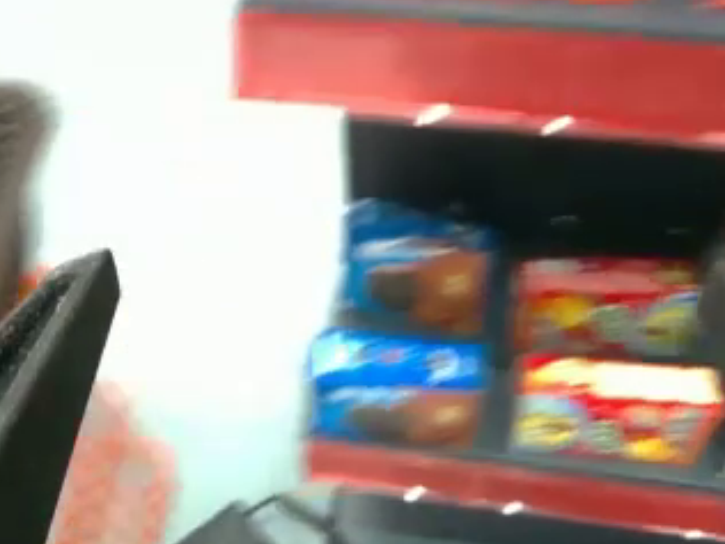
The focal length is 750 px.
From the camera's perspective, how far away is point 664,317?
61.6 centimetres

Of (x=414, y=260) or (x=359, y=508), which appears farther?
(x=359, y=508)

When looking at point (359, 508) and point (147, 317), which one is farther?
point (147, 317)

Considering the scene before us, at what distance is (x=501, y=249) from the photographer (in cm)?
66.2

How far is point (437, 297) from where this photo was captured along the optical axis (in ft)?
2.160

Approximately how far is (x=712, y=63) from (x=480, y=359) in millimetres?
305

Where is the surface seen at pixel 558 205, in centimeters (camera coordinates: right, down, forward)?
(16.0, -5.3, 62.2)

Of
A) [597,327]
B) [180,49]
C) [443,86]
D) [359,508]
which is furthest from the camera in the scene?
[180,49]

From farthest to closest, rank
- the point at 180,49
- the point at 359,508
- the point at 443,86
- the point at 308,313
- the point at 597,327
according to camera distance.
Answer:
1. the point at 180,49
2. the point at 308,313
3. the point at 359,508
4. the point at 597,327
5. the point at 443,86

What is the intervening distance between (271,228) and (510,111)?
1069 mm

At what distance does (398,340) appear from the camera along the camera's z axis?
587 mm

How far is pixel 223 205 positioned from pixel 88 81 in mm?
528

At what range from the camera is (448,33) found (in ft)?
1.111

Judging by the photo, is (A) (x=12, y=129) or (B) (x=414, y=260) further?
(B) (x=414, y=260)

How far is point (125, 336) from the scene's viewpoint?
126.0 cm

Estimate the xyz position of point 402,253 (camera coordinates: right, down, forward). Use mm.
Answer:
(35, -15, 631)

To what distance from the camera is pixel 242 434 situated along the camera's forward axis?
3.709 ft

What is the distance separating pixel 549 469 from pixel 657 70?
385 millimetres

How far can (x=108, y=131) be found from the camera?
1589mm

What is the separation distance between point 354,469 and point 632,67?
16.54 inches

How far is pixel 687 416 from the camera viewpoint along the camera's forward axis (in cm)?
57.3

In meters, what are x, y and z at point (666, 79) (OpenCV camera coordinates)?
(0.131, -0.082, 0.332)

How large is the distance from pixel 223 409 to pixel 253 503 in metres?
0.167
